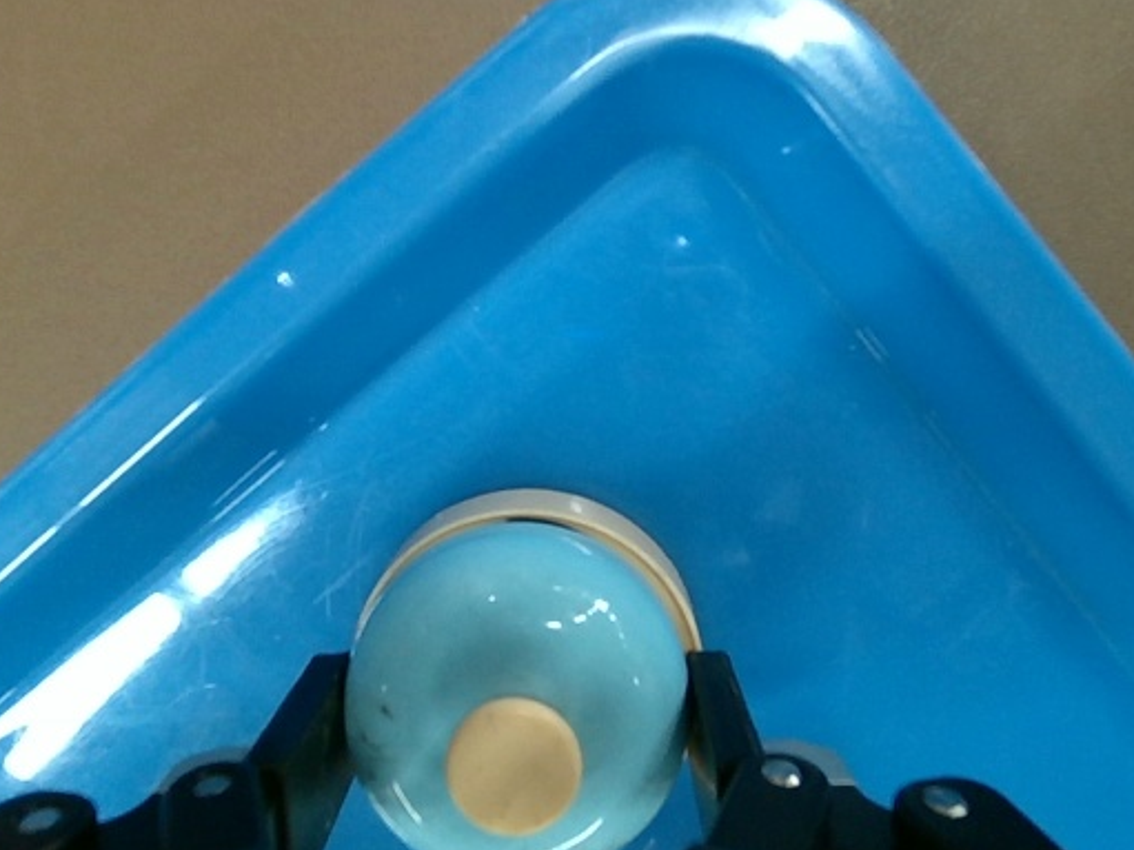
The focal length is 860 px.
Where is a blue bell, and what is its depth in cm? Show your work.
Pixel: (509, 724)
Endpoints: (354, 665), (682, 707)
Span in the image = √((682 - 354)² + (707 - 665)²) = 331 px
Actual span ≈ 5.3 cm
Depth = focal length · actual span / span in the image = 860 · 5.3 / 331 = 13.8 cm
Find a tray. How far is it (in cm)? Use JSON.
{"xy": [904, 132], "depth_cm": 12.8}
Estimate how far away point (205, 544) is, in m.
0.167
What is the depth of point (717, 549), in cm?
16.4
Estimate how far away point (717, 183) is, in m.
0.158
